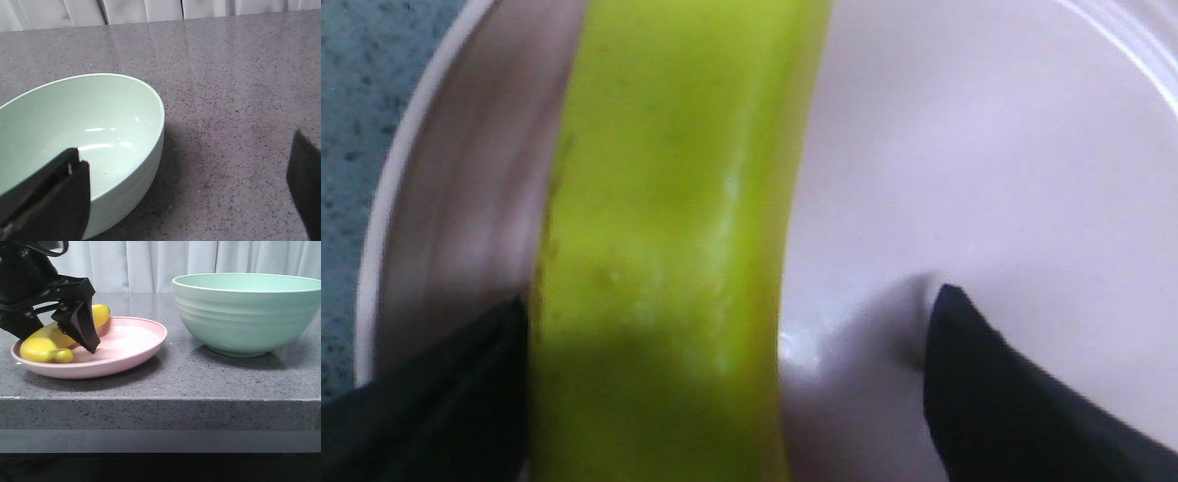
### Would you say the green bowl at (63, 134) is left or right of the gripper?
1: right 2: left
2

### how far till the fingertips are even with the green bowl at (63, 134)
1: 243 millimeters 2: 122 millimeters
1

